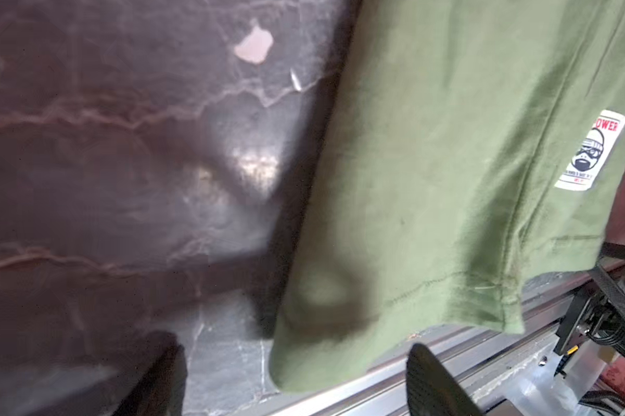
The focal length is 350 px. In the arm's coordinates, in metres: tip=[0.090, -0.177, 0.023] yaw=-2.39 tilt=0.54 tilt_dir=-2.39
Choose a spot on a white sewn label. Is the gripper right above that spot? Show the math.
White sewn label: pixel (586, 164)
Going straight down, the gripper lands at: (273, 334)
Gap right in the image ≈ 0.179 m
Gap up in the image ≈ 0.007 m
Image right, in the arm's axes = (cos(yaw), sin(yaw)) = (cos(-2.39), sin(-2.39)) = (-0.731, -0.683)
Image up, in the arm's axes = (-sin(yaw), cos(yaw)) = (0.683, -0.731)
Move = gap right · image right + gap up · image up = 0.179 · (-0.731, -0.683) + 0.007 · (0.683, -0.731) = (-0.126, -0.127) m
Goal = tip + move = (0.090, -0.177) + (-0.126, -0.127) = (-0.036, -0.304) m
Distance to move = √((-0.126)² + (-0.127)²) = 0.179 m
Lined up (within 0.02 m)? 0.179 ≥ 0.02, so no
